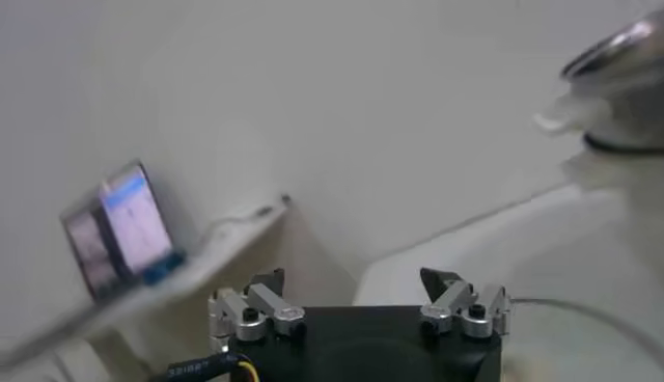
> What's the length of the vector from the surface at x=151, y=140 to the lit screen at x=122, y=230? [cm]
25.4
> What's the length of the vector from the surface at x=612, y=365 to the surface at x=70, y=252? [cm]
130.3
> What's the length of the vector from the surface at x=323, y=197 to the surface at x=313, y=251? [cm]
13.7
